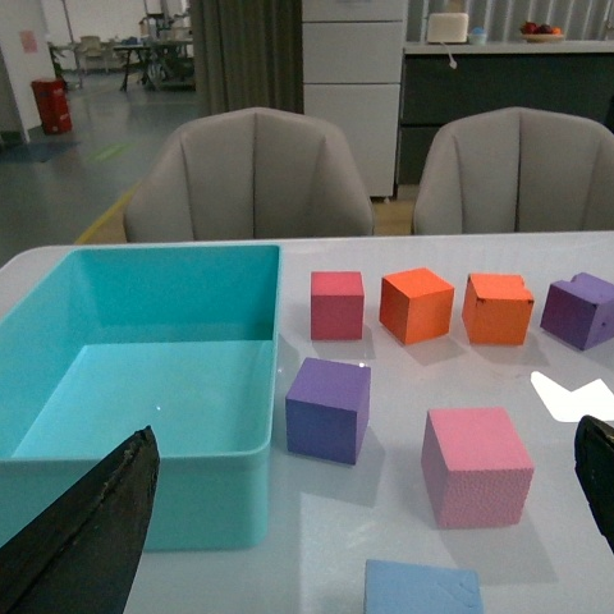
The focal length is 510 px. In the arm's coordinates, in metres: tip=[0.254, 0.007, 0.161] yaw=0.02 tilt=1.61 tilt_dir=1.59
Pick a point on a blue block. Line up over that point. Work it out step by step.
Blue block: pixel (398, 587)
Going straight down, the gripper lands: below the picture
Offset right in the picture ≈ 0.047 m
Offset up in the picture ≈ 0.088 m
Picture right, in the arm's axes = (cos(yaw), sin(yaw)) = (cos(0.02), sin(0.02)) = (1.000, 0.020)
Picture up, in the arm's axes = (-sin(yaw), cos(yaw)) = (-0.020, 1.000)
Move = offset right * picture right + offset up * picture up = 0.047 * (1.000, 0.020) + 0.088 * (-0.020, 1.000) = (0.045, 0.089) m
New position = tip + move = (0.254, 0.007) + (0.045, 0.089) = (0.299, 0.096) m
Length of the move = sqrt(0.045^2 + 0.089^2) = 0.100 m
Already lined up (within 0.02 m)? 0.100 >= 0.02, so no
